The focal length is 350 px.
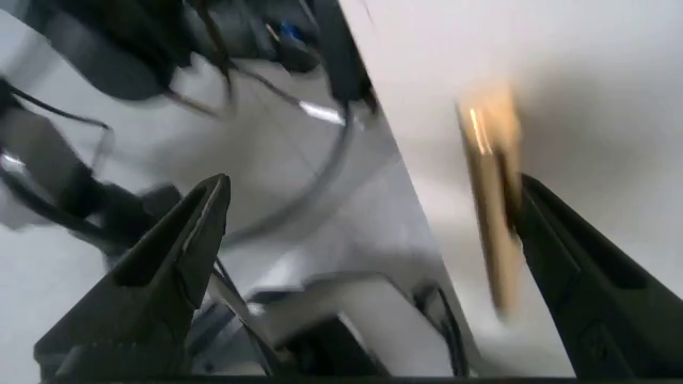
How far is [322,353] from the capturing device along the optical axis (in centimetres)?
65.2

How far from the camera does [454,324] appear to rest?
0.679 meters

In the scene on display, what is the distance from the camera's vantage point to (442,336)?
2.170 feet

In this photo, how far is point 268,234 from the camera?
0.963 metres

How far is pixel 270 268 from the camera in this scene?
41.73 inches

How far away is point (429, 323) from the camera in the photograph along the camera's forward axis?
672 millimetres

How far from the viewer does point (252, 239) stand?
3.097 ft
